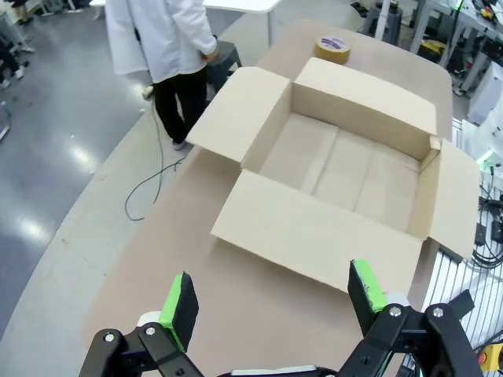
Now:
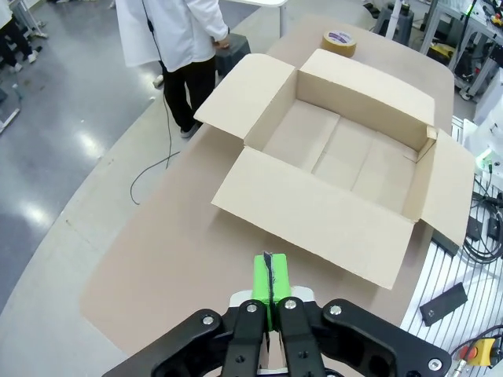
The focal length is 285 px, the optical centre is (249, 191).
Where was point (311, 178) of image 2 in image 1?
[313, 201]
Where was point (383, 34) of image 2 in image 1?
[373, 33]
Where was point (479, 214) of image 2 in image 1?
[482, 218]
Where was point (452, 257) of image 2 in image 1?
[457, 264]
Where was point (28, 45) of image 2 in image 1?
[15, 61]
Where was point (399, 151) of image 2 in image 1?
[401, 162]
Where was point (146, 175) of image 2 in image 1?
[140, 190]
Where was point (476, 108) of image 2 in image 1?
[470, 103]
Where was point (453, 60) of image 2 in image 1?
[445, 57]
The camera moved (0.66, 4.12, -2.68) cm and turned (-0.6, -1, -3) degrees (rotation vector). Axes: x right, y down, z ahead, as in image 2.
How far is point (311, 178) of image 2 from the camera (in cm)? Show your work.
Match in image 1: (313, 201)
Lens distortion: small
Corrected for the turn = (313, 201) rotated by (0.6, 1, 3) degrees = (318, 202)
Disparity in y = 202 − 178 = 24 px
Pixels from centre = 202 − 191 = 11 px
Depth = (focal length × move down − pixels from centre × move ahead) / disparity = (285 × 4.12 − 11 × (-2.68)) / 24 = (1174.2 − (-29.48)) / 24 = 1203.68 / 24 = 50.2 cm
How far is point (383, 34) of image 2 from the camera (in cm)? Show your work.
Match in image 1: (373, 33)
Lens distortion: too large to triangulate
Estimated depth ≈ 208.8 cm
